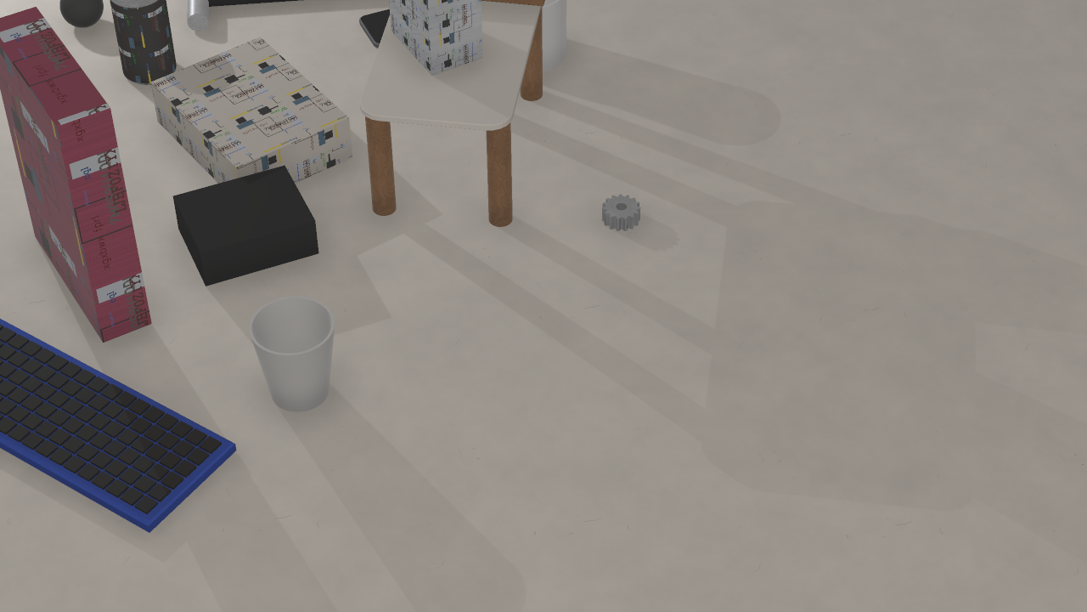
The breadth of the box at (245, 225) is about 0.14 metres.
The keyboard at (99, 433) has a depth from the camera of 2.02 metres.
The distance from the gear at (621, 212) to the box at (245, 225) is 0.42 metres.
